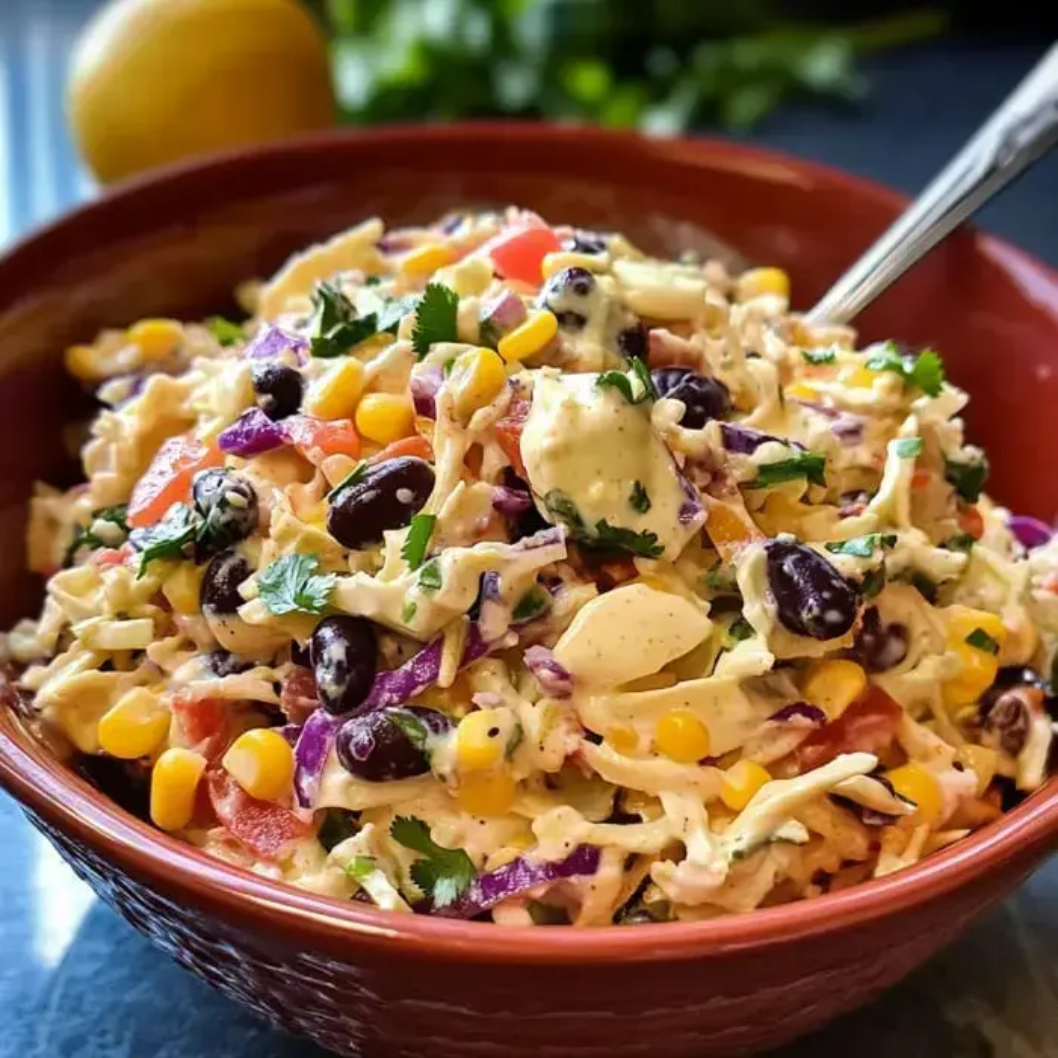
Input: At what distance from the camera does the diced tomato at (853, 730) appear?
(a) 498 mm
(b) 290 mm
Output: b
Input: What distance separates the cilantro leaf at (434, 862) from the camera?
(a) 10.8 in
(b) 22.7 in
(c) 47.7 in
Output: a
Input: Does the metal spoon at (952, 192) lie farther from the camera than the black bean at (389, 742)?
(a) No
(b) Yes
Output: b
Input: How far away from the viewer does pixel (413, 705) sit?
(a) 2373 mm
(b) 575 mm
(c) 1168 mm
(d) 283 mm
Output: d
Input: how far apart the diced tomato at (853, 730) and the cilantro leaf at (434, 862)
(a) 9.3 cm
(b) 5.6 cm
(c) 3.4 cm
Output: b
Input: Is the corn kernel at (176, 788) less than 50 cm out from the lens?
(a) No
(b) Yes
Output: b
